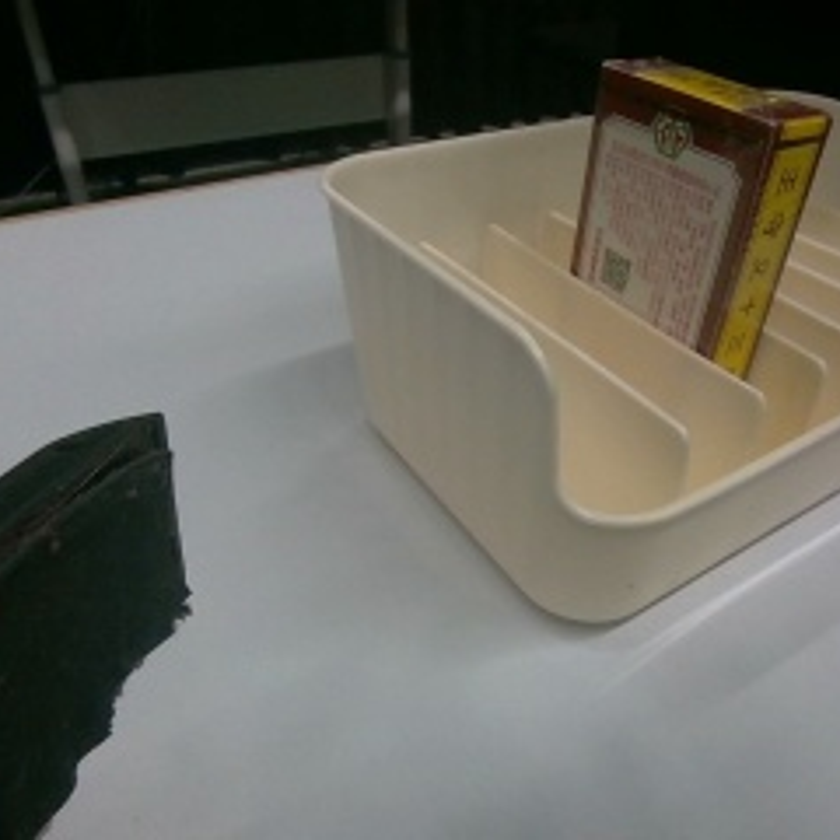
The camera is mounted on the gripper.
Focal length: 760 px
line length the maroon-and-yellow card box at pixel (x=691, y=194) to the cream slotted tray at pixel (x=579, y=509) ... 10 cm.
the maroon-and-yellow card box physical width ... 6 cm.
